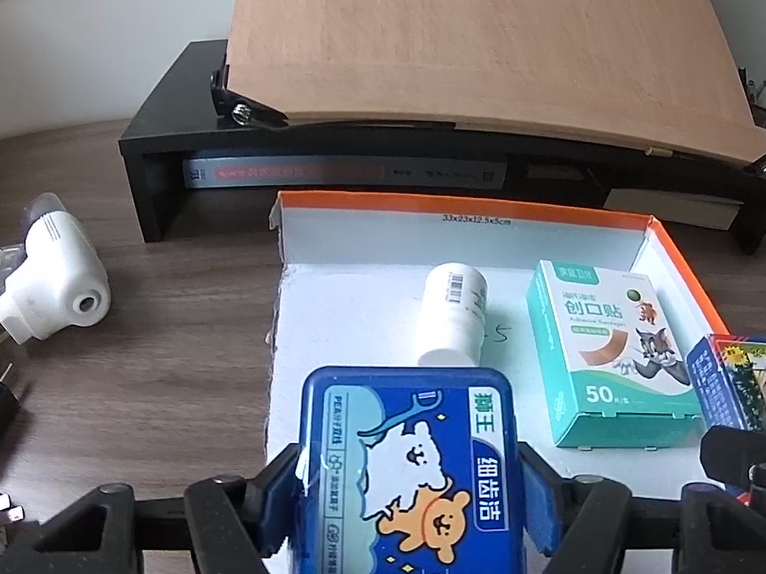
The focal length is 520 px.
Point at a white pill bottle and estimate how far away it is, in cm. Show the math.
Location: (456, 315)
Edges: (418, 313), (485, 318)
Size in the image = sqrt((485 - 418)**2 + (318 - 313)**2) = 67 px
Actual size ~ 3.1 cm
Depth = focal length * actual size / size in the image = 520 * 3.1 / 67 = 24.1 cm
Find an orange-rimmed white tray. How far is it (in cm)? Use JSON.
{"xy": [356, 308], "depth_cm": 27.2}
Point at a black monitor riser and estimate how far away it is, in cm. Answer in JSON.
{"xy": [170, 143], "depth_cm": 24.7}
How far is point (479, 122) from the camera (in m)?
0.26
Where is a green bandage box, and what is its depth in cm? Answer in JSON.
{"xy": [608, 363], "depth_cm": 22.4}
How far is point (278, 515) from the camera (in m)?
0.11
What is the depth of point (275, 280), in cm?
28.3
